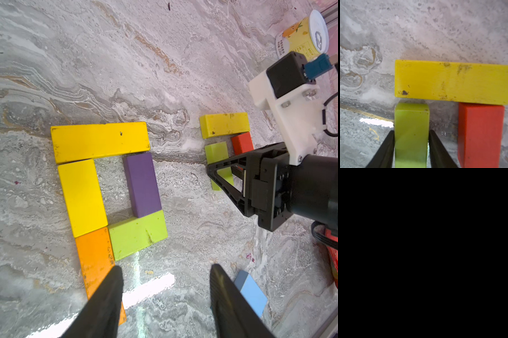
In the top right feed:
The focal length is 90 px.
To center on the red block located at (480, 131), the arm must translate right.
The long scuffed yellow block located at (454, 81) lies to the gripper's right.
